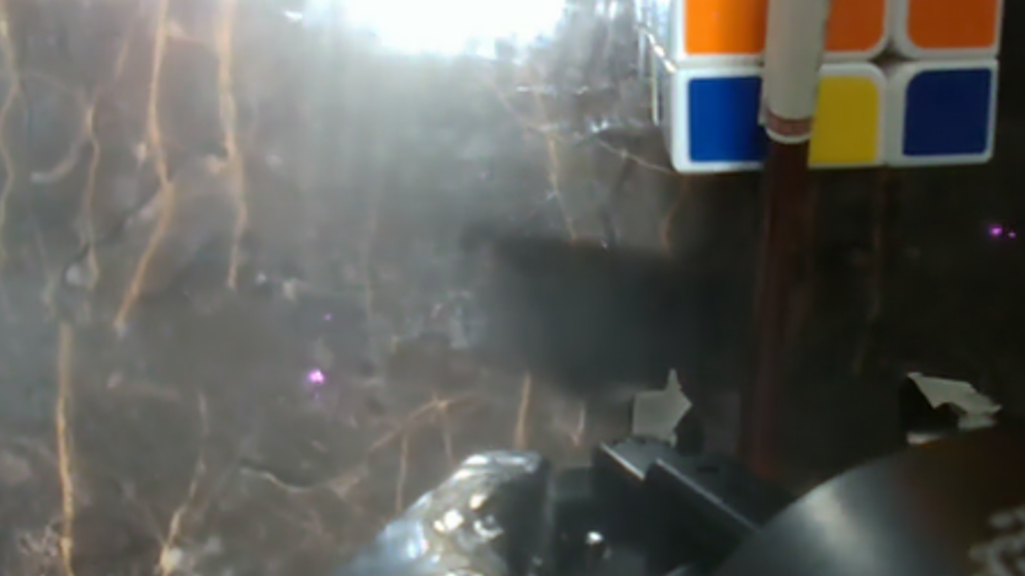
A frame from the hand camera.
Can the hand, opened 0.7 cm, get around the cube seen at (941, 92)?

no

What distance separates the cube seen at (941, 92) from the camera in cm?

17.5 cm

